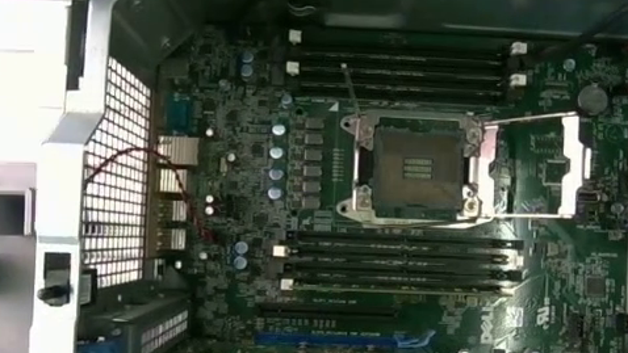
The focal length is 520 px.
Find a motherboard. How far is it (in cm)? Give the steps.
Location: (398, 196)
Edge pixels: (165, 257), (626, 263)
Apparent size = sqrt((626 - 165)^2 + (263 - 257)^2) = 461 px
Actual size ≈ 30.3 cm
Depth = focal length * actual size / apparent size = 520 * 30.3 / 461 = 34.2 cm
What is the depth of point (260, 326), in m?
0.339
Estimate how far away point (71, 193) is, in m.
0.190
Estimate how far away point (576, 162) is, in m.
0.293
